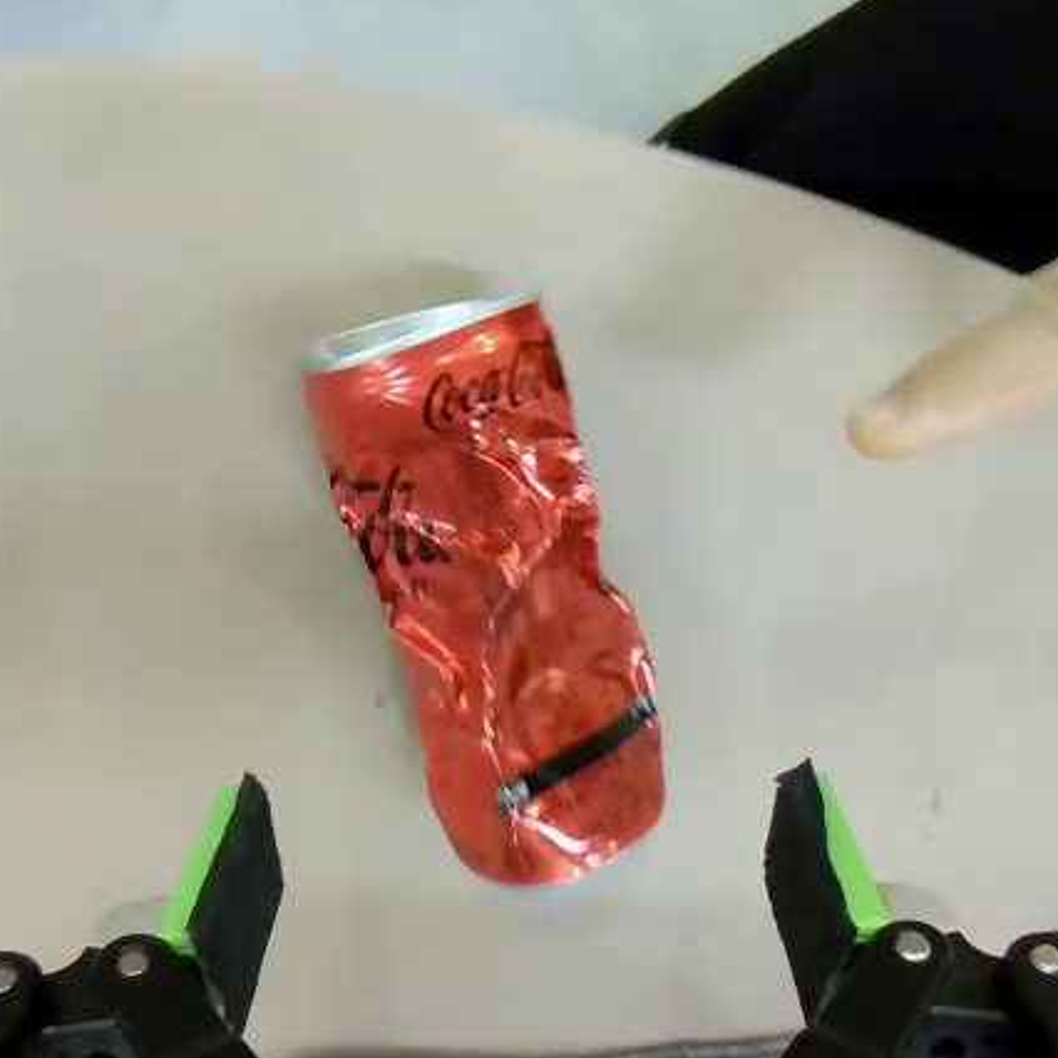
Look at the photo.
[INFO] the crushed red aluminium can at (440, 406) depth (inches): 6
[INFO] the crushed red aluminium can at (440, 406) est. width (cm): 4
